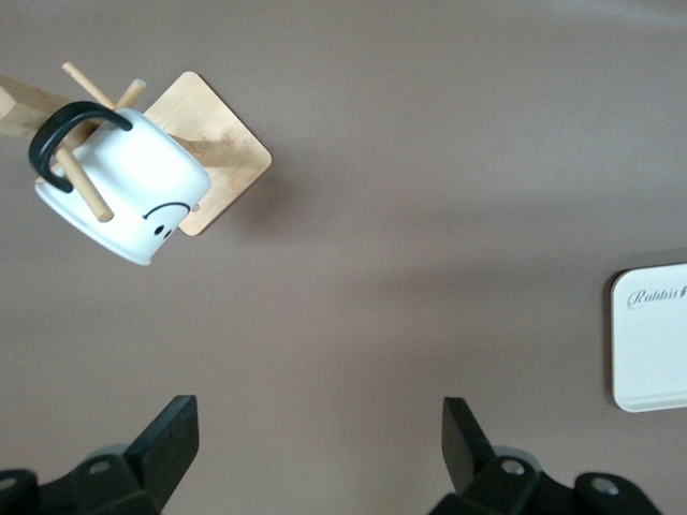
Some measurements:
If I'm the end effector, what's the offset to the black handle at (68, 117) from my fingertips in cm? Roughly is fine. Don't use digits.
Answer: sixteen centimetres to the left; fourteen centimetres up; ten centimetres forward
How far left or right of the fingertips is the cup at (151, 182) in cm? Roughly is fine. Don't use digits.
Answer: thirteen centimetres to the left
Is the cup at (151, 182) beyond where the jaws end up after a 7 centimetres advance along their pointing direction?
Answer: yes
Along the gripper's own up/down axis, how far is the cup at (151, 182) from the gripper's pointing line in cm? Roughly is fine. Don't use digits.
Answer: eleven centimetres up
